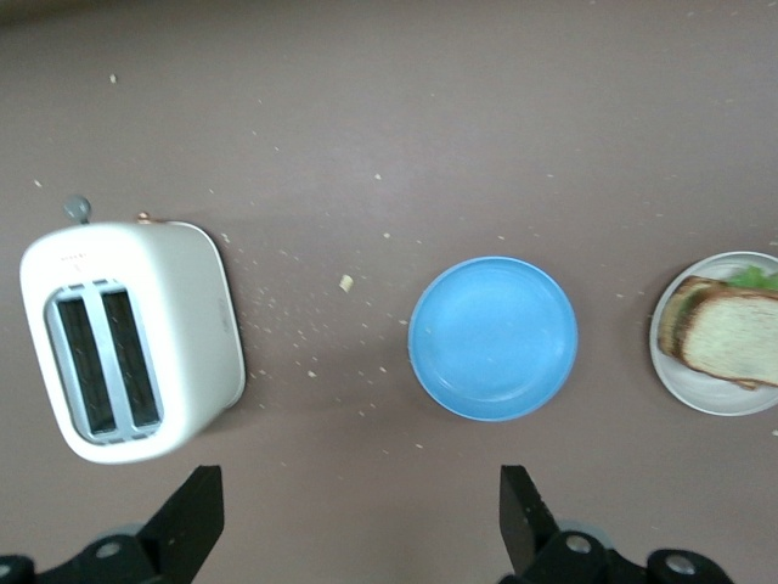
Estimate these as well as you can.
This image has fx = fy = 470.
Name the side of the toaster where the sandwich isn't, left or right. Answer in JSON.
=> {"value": "left"}
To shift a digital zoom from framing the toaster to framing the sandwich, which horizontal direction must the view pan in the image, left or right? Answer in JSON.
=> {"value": "right"}
